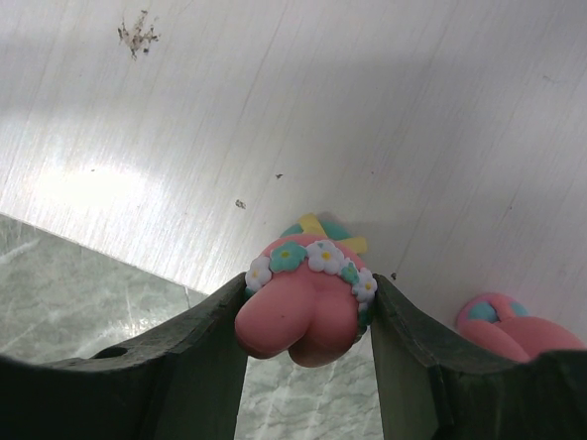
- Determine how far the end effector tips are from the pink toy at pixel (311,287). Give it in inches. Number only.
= 1.4
